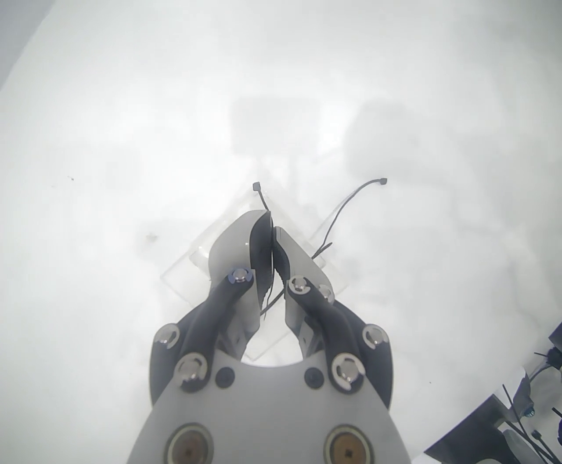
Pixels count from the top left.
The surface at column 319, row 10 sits 148 millimeters from the camera.
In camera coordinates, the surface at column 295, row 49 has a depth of 154 millimeters.
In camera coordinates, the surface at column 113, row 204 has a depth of 173 millimeters.
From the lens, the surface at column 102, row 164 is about 166 millimeters away.
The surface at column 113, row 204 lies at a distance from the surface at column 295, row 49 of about 192 millimeters.
